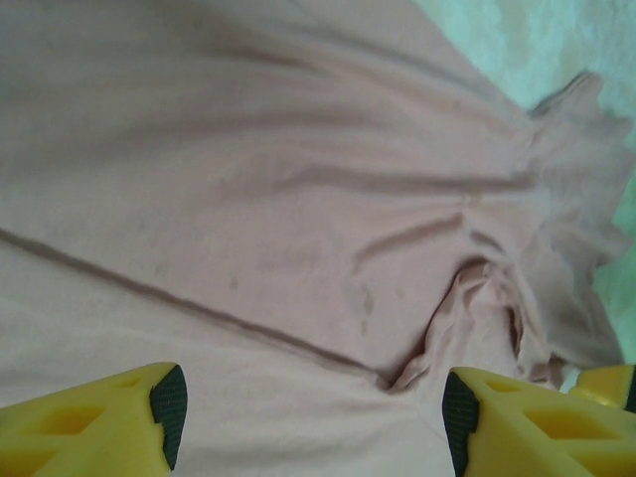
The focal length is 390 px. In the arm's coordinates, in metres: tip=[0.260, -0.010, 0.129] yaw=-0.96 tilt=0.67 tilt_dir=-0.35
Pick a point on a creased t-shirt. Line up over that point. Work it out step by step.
Creased t-shirt: pixel (281, 198)
Spot straight below the gripper: (182, 292)
Offset right in the image ~ 0.053 m
Offset up in the image ~ 0.047 m
Image right, in the arm's axes = (cos(yaw), sin(yaw)) = (cos(-0.96), sin(-0.96)) = (0.574, -0.819)
Image up, in the arm's axes = (-sin(yaw), cos(yaw)) = (0.819, 0.574)
Move = offset right * image right + offset up * image up = 0.053 * (0.574, -0.819) + 0.047 * (0.819, 0.574) = (0.069, -0.016) m
Goal = tip + move = (0.260, -0.010) + (0.069, -0.016) = (0.329, -0.026) m
Length of the move = sqrt(0.069**2 + (-0.016)**2) = 0.071 m
Lined up to begin with (within 0.02 m)? 0.071 >= 0.02, so no
